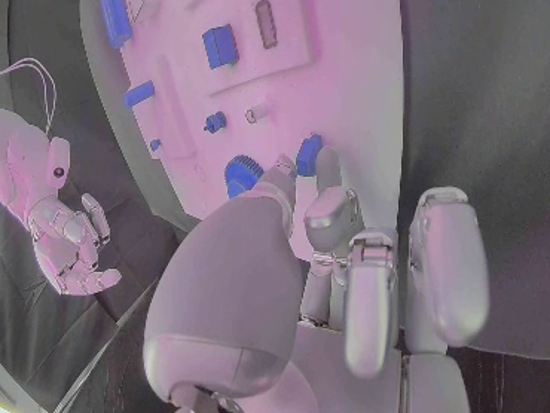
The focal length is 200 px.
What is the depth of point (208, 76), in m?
0.15
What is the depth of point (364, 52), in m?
0.09
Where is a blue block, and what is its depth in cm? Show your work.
Pixel: (220, 45)
Endpoints: (215, 29), (225, 65)
Size in pixels = √((225 − 215)² + (65 − 29)²) = 37 px
Physical size ≈ 2.2 cm
Distance = focal length × physical size / size in pixels = 200 × 2.2 / 37 = 11.9 cm
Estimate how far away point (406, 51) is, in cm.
8.3
